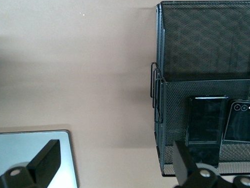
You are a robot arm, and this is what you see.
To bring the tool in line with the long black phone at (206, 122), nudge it right.
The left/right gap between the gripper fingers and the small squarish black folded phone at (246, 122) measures 230 mm right.
